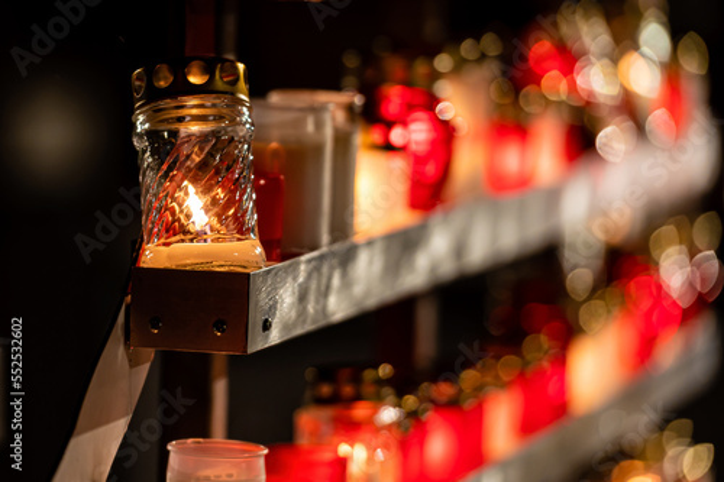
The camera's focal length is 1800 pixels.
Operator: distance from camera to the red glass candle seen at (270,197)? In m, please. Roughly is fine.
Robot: 1.2
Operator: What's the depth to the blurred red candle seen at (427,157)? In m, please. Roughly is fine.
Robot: 1.5
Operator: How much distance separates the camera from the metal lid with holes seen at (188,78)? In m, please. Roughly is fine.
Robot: 1.0
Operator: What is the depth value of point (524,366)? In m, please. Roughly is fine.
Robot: 1.8
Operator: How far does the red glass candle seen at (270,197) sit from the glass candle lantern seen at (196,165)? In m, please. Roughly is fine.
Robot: 0.1
